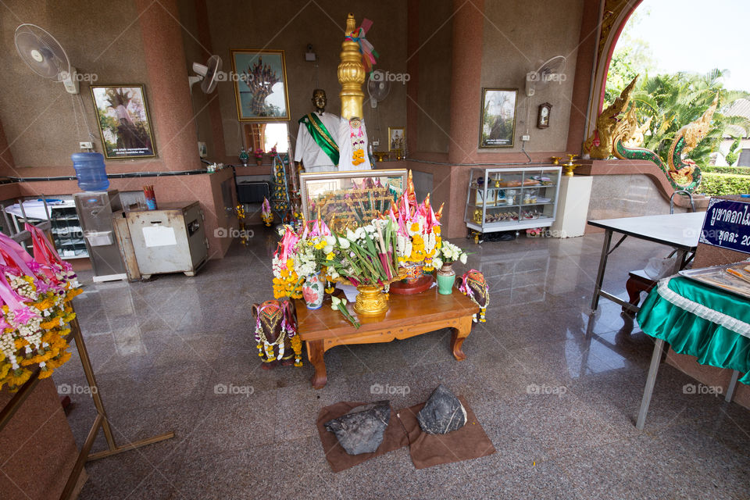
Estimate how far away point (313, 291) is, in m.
2.557
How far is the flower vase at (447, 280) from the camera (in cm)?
284.4
